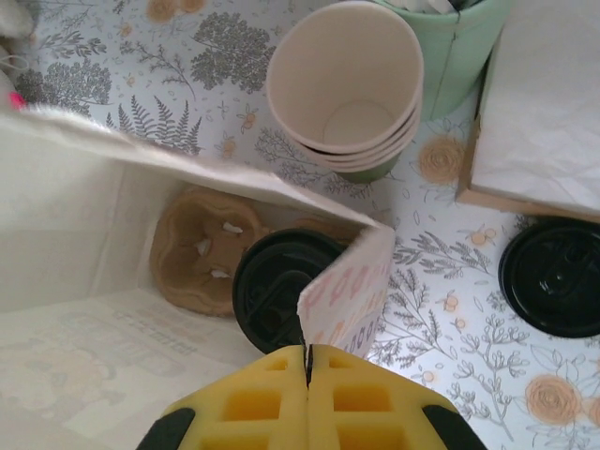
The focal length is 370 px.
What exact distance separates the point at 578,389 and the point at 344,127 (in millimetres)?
285

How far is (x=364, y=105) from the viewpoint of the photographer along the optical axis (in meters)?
0.297

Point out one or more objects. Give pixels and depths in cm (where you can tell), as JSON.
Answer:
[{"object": "brown pulp carrier", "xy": [192, 248]}, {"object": "takeout coffee", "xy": [278, 285], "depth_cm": 23.0}, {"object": "green straw holder", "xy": [461, 52], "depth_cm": 23.2}]

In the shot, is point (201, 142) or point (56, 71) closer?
point (201, 142)

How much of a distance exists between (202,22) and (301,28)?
256mm

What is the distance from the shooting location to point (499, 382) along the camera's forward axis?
0.308 metres

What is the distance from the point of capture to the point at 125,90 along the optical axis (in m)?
0.431

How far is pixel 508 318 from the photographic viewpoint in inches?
12.24

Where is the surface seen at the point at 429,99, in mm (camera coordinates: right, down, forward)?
(104, -102, 298)

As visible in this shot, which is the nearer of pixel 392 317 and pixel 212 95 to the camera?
pixel 392 317

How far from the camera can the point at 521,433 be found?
11.82 inches

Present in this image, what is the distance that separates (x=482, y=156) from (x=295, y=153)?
17.2cm

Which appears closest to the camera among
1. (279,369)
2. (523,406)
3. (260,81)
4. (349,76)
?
(279,369)

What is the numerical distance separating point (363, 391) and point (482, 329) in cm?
29.0

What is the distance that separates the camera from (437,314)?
325 mm

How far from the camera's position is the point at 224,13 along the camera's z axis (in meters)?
0.408

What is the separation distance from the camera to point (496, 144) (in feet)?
0.935

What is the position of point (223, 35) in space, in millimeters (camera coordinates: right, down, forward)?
(-88, -211, 405)
